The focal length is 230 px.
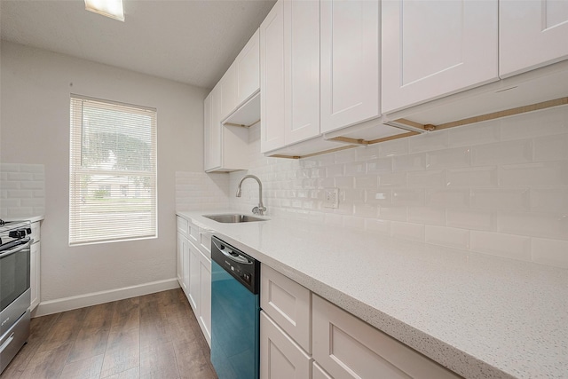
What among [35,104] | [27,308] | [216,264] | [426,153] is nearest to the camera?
[426,153]

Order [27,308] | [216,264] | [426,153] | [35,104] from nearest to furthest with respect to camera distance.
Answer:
[426,153], [216,264], [27,308], [35,104]

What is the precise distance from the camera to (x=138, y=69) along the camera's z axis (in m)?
2.59

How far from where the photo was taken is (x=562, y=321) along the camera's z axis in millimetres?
412

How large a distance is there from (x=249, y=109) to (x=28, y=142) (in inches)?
82.1

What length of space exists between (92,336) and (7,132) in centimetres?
195

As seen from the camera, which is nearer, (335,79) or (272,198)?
(335,79)

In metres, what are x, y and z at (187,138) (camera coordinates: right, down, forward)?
(-1.21, -0.63, 2.93)

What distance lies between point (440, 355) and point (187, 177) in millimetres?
2977

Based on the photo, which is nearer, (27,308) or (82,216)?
(27,308)

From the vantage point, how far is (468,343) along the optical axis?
0.36 meters

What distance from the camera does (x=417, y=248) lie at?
93 centimetres

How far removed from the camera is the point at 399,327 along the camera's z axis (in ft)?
1.41

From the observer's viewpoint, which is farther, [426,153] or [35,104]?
[35,104]

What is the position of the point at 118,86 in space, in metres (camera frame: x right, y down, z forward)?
(-1.81, -1.12, 2.55)

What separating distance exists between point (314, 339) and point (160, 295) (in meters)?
2.57

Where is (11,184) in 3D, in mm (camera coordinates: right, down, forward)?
(-2432, -47, 2082)

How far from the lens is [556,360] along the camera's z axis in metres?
0.32

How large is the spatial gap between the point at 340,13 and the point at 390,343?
1.20 meters

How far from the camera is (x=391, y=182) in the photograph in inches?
44.9

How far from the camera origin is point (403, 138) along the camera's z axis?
1.09 m

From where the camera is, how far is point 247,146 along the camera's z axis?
101 inches

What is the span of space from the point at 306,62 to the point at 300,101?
0.19m
